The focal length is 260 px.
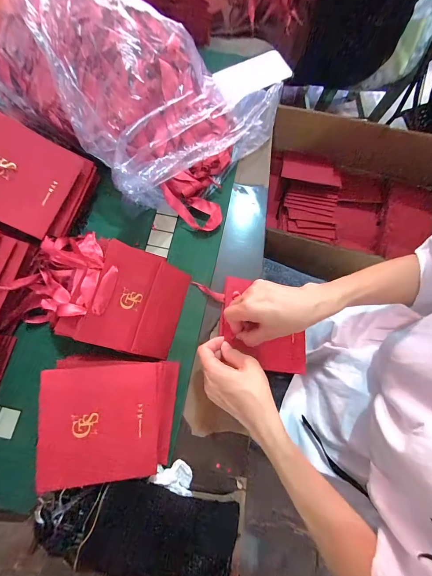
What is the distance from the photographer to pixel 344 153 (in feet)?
2.34

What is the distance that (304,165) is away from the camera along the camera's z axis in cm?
74.8

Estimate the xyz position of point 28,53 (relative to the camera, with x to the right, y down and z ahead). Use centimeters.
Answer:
(-28.5, -35.7, 40.1)

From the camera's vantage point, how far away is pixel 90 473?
0.31m

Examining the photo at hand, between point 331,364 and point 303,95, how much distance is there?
1084 mm

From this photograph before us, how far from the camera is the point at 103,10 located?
37.0 cm

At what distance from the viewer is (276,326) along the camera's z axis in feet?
1.08

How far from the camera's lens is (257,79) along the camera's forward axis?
1.820ft

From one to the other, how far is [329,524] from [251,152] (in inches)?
22.02

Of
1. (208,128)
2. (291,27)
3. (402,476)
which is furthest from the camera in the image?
(291,27)

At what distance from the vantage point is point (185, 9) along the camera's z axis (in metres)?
0.51

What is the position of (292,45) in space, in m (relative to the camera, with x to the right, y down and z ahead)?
(0.185, -0.589, 0.644)

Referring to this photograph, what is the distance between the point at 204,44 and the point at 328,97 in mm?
657

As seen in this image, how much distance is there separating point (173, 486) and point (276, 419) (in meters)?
0.19

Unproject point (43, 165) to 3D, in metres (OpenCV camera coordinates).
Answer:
(-0.255, -0.180, 0.387)

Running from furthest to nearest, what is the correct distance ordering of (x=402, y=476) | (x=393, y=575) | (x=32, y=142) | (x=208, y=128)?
1. (x=208, y=128)
2. (x=32, y=142)
3. (x=402, y=476)
4. (x=393, y=575)

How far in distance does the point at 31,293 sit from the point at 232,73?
1.806ft

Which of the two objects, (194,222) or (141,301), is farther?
(194,222)

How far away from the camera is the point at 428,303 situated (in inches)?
14.85

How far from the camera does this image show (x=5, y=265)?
374 mm

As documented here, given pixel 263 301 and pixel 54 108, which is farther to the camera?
pixel 54 108

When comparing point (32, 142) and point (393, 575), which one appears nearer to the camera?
point (393, 575)

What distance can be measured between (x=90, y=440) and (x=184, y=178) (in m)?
0.40
